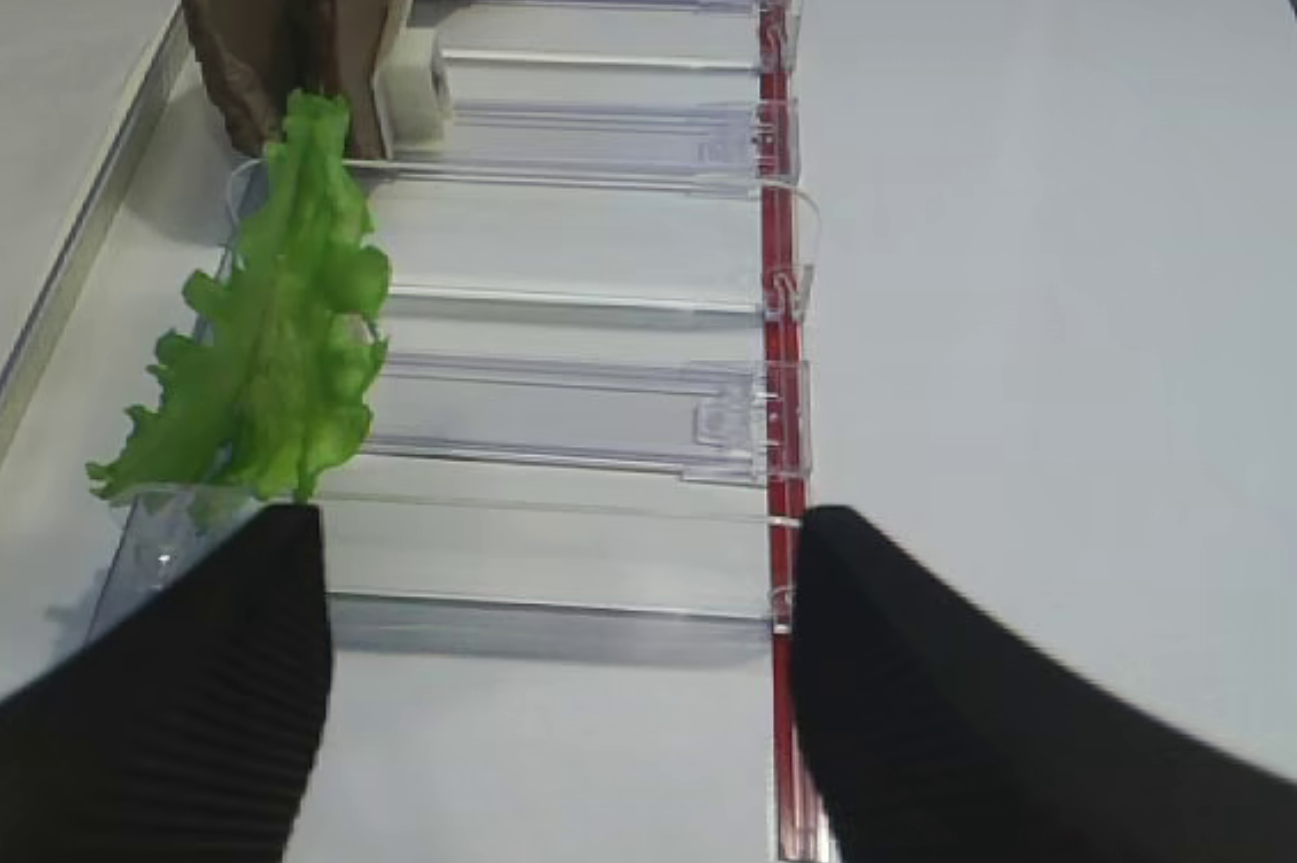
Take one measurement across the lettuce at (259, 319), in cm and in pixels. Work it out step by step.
Real size ≈ 5.0 cm
Edge pixels: (187, 280), (375, 381)
Size in the image = √((375 − 187)² + (381 − 280)²) = 213 px
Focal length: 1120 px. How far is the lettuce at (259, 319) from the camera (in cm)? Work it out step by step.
Distance from the camera = focal length × real size ÷ size in the image = 1120 × 5.0 ÷ 213 = 26.3 cm
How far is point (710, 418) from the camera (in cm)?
33.3
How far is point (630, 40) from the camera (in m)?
0.437
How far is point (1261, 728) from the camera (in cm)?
27.6
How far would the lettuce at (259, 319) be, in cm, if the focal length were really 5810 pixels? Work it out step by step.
Distance from the camera = focal length × real size ÷ size in the image = 5810 × 5.0 ÷ 213 = 136.4 cm
